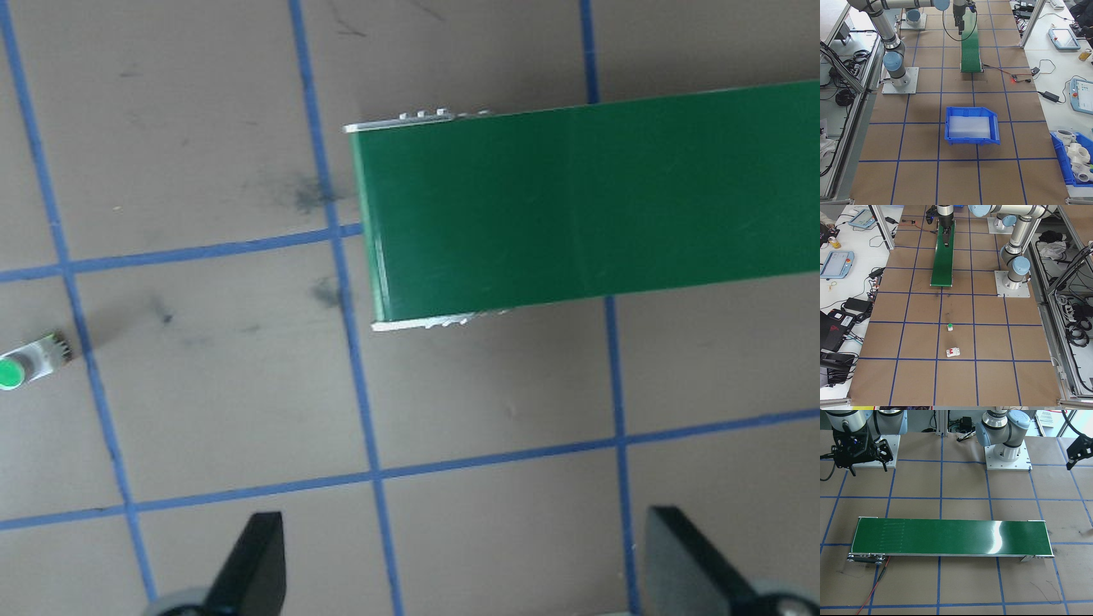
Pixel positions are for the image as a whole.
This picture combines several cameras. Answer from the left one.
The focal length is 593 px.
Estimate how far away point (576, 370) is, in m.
0.562
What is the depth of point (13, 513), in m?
0.571
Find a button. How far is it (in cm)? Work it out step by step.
Pixel: (25, 365)
Edges: (26, 346), (40, 378)
Apparent size = √((40 − 26)² + (378 − 346)²) = 35 px
Real size ≈ 3.0 cm
Distance from the camera = focal length × real size / apparent size = 593 × 3.0 / 35 = 50.8 cm
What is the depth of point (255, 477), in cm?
57.2
